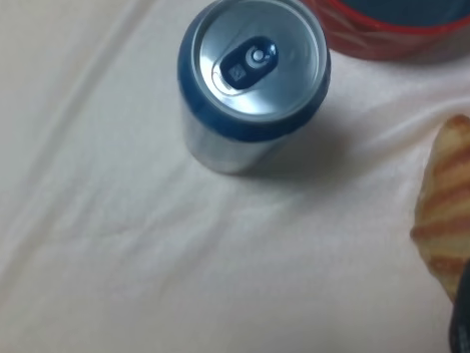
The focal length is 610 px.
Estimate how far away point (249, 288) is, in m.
0.40
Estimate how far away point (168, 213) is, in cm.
40.3
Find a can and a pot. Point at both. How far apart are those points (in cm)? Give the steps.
Can: at (255, 80), depth ~ 24.6 cm
Pot: at (366, 34), depth ~ 36.9 cm
Difference in the image plane ~ 9.3 cm
Depth difference = 36.9 - 24.6 = 12.3 cm
Total distance = sqrt(difference in the image plane**2 + depth difference**2) = sqrt(9.3**2 + 12.3**2) = 15.4 cm
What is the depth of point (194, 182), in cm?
40.6
